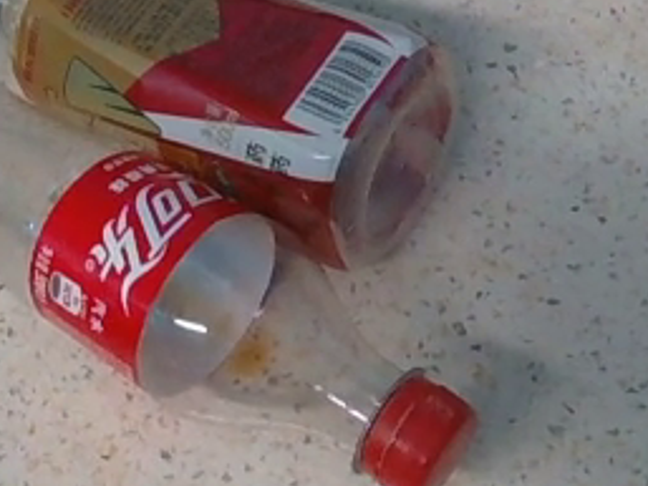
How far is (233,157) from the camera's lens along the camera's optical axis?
285mm

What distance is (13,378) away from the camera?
1.073 ft

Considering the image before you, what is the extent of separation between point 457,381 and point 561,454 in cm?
3.4

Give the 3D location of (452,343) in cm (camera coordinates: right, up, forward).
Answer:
(3.7, -3.0, 30.8)

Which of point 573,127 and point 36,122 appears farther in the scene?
point 573,127

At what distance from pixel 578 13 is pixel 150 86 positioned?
155mm

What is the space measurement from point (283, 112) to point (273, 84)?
0.034 feet

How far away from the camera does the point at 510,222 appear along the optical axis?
12.70 inches

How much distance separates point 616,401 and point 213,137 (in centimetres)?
13.5

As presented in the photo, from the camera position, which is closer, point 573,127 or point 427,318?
point 427,318

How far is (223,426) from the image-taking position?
1.009 ft

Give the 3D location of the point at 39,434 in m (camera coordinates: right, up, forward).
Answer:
(-0.093, -0.063, 0.316)

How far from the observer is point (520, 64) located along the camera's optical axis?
1.144 ft

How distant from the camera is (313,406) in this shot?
26.1cm

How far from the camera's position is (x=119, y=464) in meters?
0.308

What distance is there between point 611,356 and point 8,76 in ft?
0.821

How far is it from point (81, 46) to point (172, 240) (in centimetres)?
8.4

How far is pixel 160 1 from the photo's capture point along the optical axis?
0.307 metres

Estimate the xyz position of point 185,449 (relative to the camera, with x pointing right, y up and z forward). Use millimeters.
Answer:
(-43, -64, 306)

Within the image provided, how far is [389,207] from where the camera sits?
30.2cm
